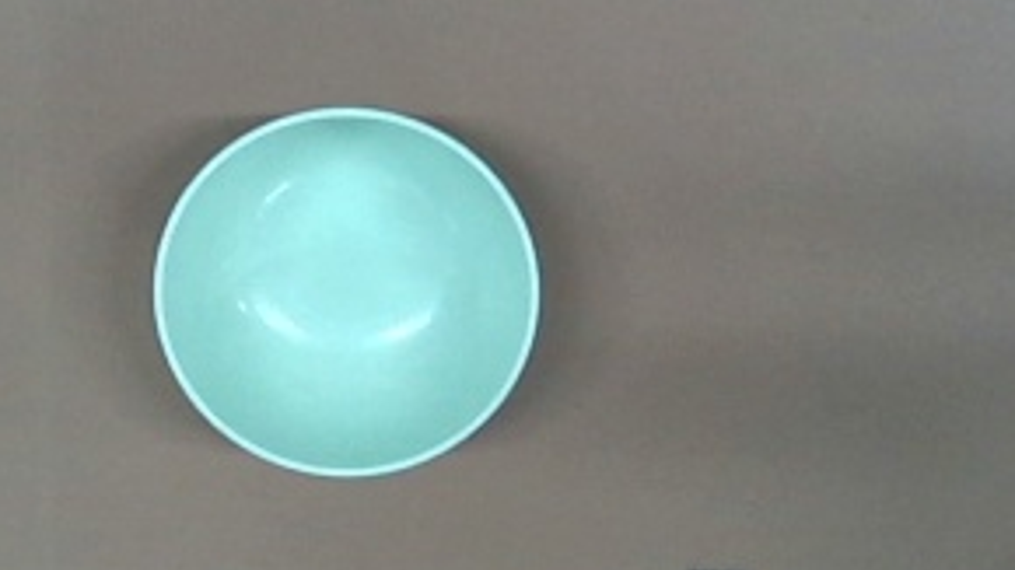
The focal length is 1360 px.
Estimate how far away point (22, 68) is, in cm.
51.4
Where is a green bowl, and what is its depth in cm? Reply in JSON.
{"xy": [344, 278], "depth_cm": 52.8}
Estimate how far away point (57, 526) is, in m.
0.548
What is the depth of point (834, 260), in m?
0.529
